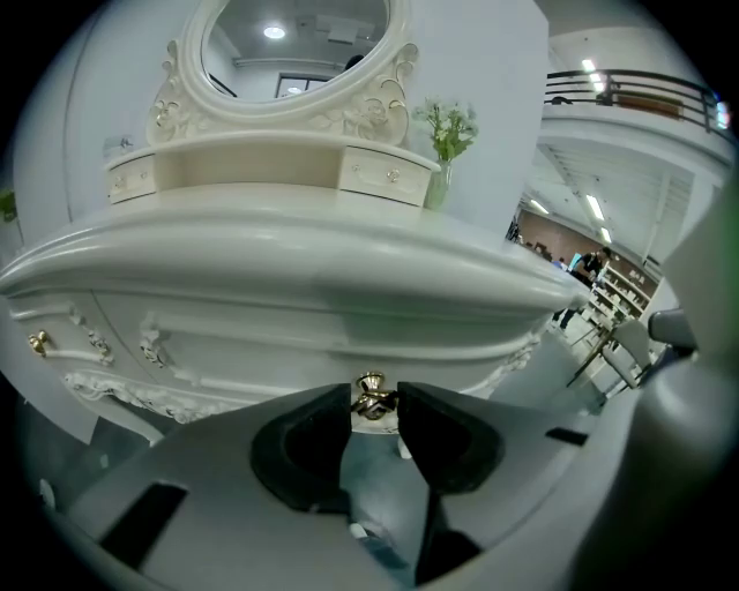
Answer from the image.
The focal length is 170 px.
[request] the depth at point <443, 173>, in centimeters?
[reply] 34.3
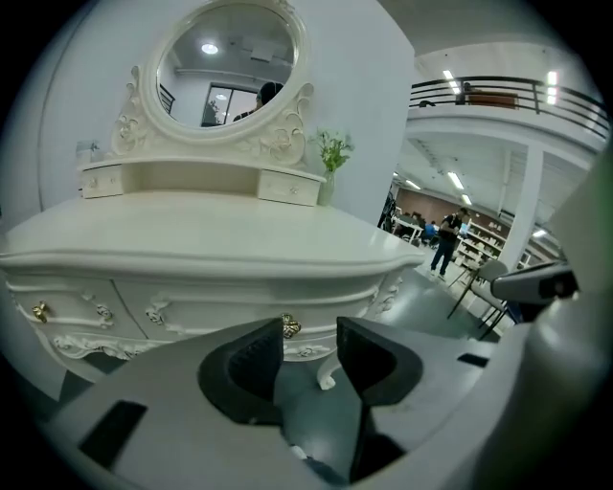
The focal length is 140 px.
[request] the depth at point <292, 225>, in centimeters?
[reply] 21.9
